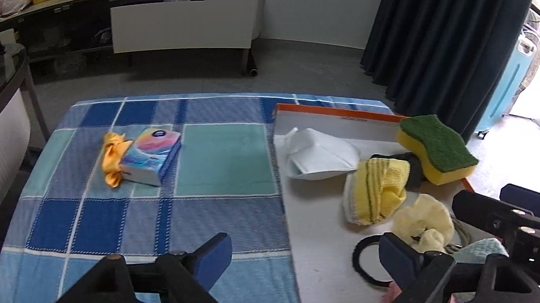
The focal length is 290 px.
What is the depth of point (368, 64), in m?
1.54
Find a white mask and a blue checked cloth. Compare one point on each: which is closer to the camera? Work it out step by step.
White mask: at (319, 155), depth: about 29.0 cm
Blue checked cloth: at (160, 216), depth: about 26.1 cm
Depths: 26.1 < 29.0
Closer: blue checked cloth
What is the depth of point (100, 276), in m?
0.07
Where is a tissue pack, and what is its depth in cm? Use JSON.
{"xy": [151, 155], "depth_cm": 28.2}
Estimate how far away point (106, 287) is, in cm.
7.0
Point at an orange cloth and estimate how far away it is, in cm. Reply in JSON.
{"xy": [112, 159], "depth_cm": 26.8}
